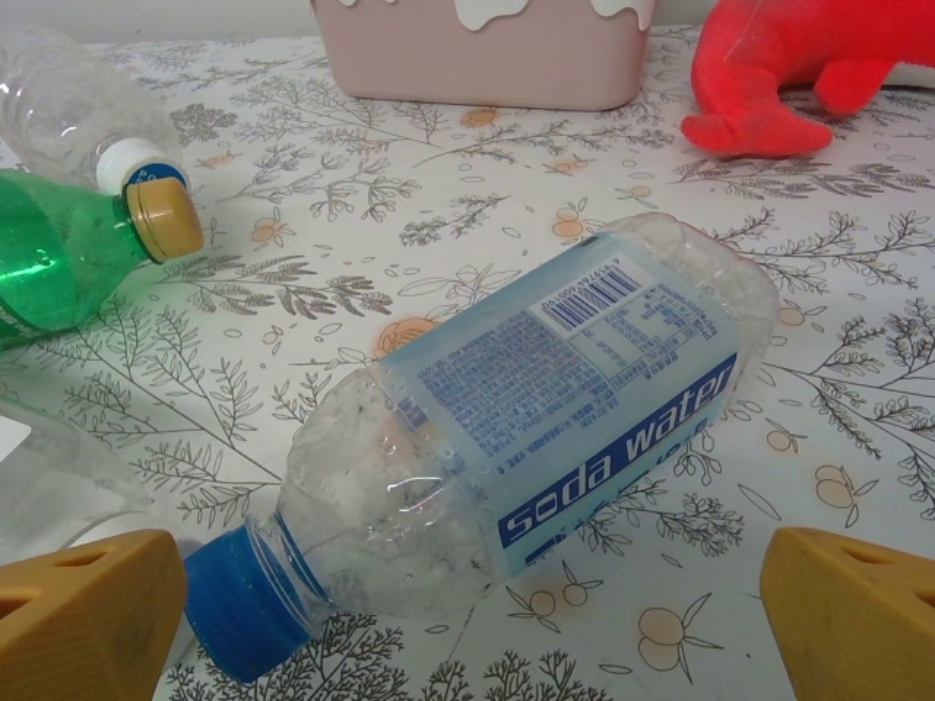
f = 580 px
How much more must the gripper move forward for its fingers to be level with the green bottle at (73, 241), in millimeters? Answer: 134
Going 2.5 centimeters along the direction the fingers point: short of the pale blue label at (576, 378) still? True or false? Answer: True.
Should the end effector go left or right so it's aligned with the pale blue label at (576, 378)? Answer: right
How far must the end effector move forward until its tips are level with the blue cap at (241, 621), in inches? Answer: 0.5
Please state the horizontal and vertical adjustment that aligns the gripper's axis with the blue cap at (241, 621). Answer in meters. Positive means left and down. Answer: [0.049, 0.033]
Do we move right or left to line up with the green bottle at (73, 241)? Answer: left
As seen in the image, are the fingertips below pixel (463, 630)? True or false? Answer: False.
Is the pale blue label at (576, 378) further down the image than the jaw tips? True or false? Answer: False.
